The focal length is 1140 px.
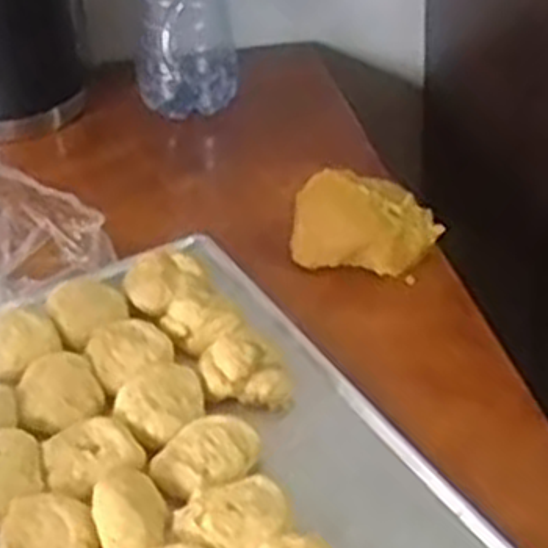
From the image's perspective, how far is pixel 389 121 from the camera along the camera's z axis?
1.050 m

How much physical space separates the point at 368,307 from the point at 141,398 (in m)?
0.161

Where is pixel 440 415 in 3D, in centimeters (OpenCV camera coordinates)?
(8.6, 7.3, 58.8)

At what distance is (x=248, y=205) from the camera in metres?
0.792

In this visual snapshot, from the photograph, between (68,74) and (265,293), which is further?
(68,74)

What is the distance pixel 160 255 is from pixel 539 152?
1.031 ft

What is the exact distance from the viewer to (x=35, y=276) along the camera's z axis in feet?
2.309

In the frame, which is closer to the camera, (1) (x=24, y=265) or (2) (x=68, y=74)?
(1) (x=24, y=265)

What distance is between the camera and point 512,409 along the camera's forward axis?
592 millimetres

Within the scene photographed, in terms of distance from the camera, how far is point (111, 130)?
88.9 centimetres

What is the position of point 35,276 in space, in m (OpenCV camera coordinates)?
(-0.148, 0.001, 0.704)

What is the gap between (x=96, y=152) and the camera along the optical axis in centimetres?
87.8

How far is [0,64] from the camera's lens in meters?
0.855

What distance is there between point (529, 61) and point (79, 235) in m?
0.345

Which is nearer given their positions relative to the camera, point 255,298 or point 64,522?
point 64,522

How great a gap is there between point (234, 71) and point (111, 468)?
17.65 inches

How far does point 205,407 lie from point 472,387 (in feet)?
0.464

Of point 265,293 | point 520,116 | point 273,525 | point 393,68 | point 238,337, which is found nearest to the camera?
point 273,525

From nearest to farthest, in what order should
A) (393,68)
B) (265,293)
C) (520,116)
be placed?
(265,293)
(520,116)
(393,68)

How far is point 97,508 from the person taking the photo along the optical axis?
513mm

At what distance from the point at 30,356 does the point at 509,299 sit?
1.493 feet

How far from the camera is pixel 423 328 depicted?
657 millimetres

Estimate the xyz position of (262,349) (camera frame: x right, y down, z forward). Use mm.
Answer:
(-6, 40, 601)
